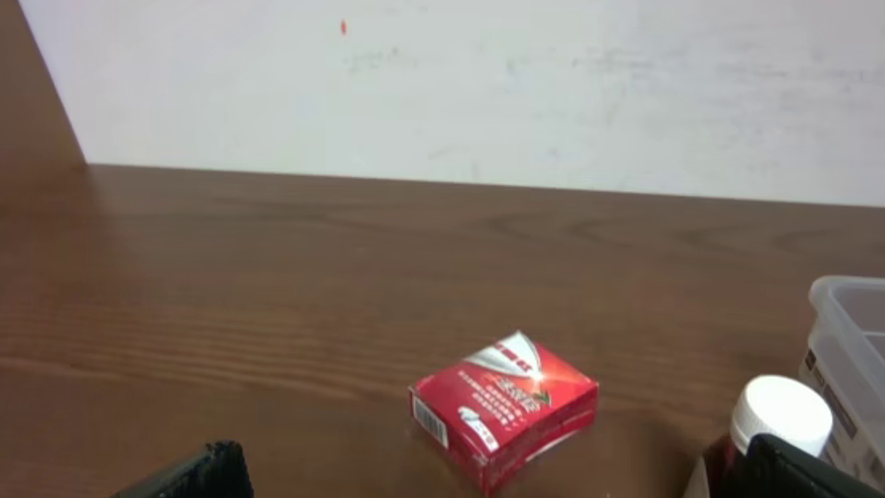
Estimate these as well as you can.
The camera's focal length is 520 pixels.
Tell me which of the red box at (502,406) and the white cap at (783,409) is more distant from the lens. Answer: red box
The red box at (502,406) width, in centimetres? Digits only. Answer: 8.5
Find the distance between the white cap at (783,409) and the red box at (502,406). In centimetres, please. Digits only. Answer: 13.8
